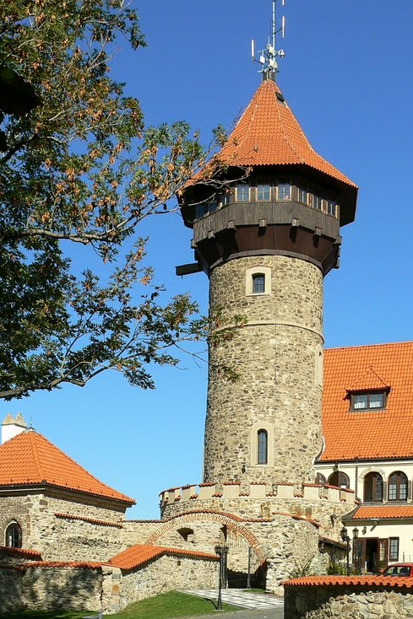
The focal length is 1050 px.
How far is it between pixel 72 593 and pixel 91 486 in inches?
354

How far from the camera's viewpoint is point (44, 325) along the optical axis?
18865mm

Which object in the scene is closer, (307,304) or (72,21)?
(72,21)

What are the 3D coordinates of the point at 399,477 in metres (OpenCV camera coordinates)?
(7.20, 6.30, 39.03)

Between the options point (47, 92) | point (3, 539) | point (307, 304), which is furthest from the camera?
point (307, 304)

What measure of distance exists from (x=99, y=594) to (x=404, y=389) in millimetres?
19516

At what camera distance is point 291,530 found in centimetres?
3321

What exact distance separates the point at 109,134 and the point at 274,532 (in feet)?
57.0

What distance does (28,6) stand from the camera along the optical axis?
60.3ft

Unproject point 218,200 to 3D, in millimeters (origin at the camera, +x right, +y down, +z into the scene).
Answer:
(440, -4061, 39106)

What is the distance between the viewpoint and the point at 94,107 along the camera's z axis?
19138 mm

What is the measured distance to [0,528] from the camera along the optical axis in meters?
32.7

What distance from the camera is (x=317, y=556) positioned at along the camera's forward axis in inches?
1336

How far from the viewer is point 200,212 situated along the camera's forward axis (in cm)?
4047

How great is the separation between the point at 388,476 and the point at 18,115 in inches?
1443

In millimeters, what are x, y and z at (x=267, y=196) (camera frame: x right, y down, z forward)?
(2226, -4123, 38511)

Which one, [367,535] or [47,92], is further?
[367,535]

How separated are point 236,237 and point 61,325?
19876 millimetres

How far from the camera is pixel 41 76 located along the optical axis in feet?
61.4

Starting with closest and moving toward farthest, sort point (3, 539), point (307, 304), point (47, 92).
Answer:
point (47, 92) → point (3, 539) → point (307, 304)

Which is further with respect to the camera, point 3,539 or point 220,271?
point 220,271

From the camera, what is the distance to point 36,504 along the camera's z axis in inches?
1267

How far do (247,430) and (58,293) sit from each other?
18.3 m
